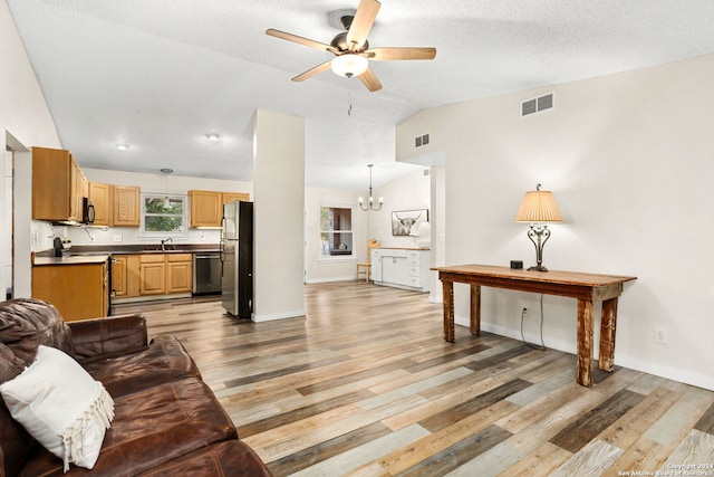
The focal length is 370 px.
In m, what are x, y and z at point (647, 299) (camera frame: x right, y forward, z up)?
(2.34, 3.01, -0.49)

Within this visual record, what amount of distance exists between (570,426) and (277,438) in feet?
5.53

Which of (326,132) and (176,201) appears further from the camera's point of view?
(176,201)

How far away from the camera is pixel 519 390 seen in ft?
8.70

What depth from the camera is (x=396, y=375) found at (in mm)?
2939

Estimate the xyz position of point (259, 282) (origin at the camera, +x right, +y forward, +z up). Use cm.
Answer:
(-124, 474, -55)

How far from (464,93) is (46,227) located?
5.38m

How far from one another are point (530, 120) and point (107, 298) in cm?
528

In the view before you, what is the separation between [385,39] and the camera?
2986 millimetres

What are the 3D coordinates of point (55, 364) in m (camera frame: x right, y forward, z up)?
(-1.08, 1.33, -0.45)

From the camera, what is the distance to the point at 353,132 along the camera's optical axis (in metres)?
5.74

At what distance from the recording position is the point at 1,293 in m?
2.54

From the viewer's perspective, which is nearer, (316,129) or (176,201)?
(316,129)

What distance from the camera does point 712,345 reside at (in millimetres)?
2701

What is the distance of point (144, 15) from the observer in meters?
2.77

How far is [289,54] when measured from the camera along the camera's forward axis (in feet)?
10.9

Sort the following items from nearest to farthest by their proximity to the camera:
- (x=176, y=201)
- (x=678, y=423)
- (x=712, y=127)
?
1. (x=678, y=423)
2. (x=712, y=127)
3. (x=176, y=201)

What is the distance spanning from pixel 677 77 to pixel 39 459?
4.26 metres

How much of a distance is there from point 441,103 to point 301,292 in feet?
9.87

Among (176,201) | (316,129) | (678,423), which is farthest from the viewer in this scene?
(176,201)

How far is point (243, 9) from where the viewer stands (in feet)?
8.64

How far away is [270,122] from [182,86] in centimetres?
108

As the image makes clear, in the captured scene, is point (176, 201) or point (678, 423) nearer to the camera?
point (678, 423)
